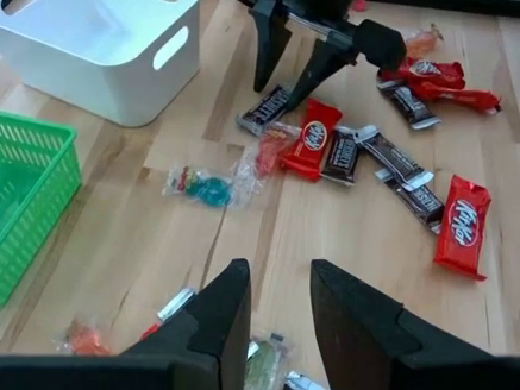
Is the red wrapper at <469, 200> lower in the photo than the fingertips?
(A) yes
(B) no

(B) no

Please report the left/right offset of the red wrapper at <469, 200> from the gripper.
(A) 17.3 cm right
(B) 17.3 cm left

(A) 17.3 cm right

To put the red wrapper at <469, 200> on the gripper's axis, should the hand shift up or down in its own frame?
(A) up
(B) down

(B) down

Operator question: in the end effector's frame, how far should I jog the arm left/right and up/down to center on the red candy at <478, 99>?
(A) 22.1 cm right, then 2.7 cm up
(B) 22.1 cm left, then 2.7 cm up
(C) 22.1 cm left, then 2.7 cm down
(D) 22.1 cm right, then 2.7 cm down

(A) 22.1 cm right, then 2.7 cm up

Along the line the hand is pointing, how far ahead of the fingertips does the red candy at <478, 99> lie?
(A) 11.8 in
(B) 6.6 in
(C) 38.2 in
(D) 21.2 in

(A) 11.8 in

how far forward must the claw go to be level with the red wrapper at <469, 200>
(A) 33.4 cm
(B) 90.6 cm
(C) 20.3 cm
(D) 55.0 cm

(C) 20.3 cm

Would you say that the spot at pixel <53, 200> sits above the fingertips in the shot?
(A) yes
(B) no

(A) yes

